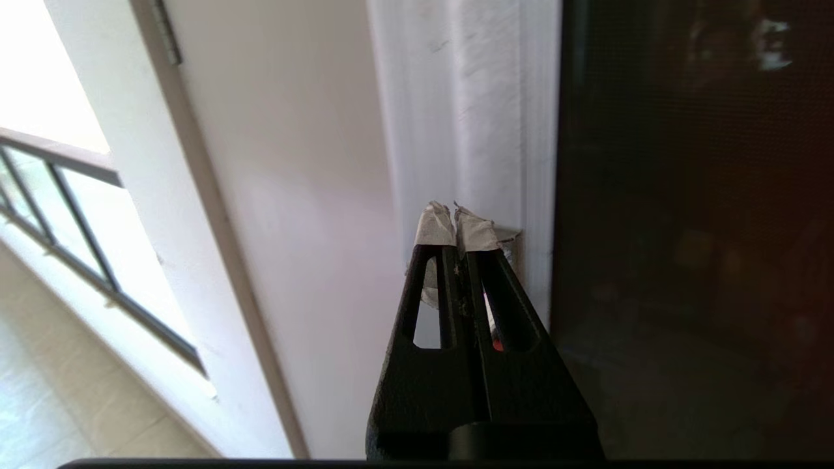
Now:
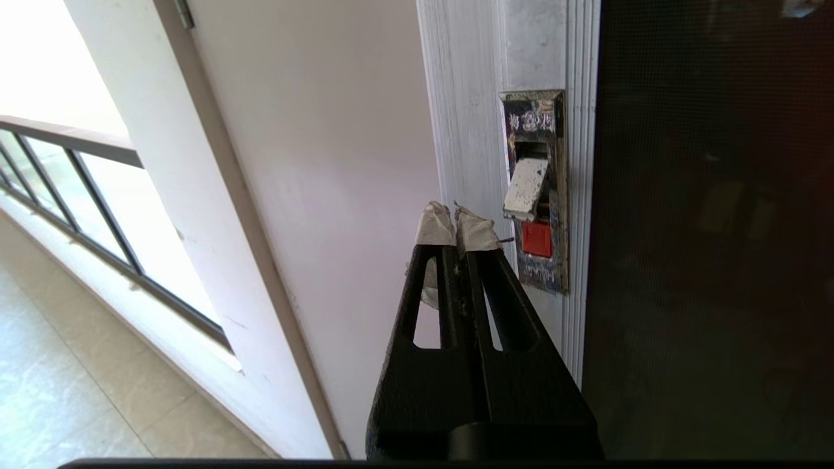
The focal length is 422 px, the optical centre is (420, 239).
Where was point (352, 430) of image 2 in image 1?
hidden
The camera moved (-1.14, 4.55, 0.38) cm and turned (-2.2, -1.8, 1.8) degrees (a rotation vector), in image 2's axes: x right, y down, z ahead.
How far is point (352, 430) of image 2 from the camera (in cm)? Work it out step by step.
Same point in image 1: hidden, so can't triangulate
Depth by eye: about 125.5 cm
